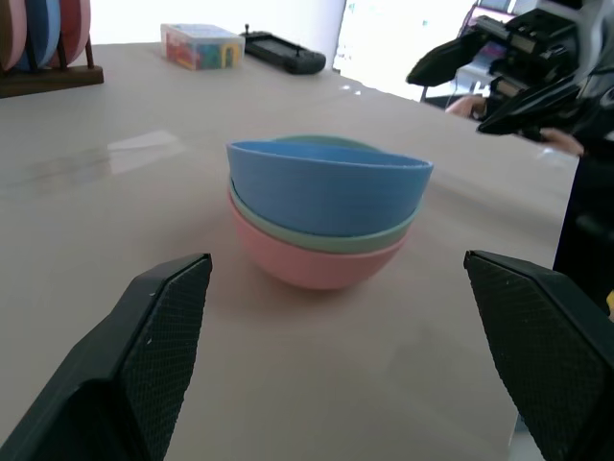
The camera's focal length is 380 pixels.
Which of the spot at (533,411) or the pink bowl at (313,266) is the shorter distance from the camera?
It looks like the spot at (533,411) is nearer.

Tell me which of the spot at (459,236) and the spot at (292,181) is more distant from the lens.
The spot at (459,236) is the more distant one.

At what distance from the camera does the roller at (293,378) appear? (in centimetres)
The camera can't see the roller from here.

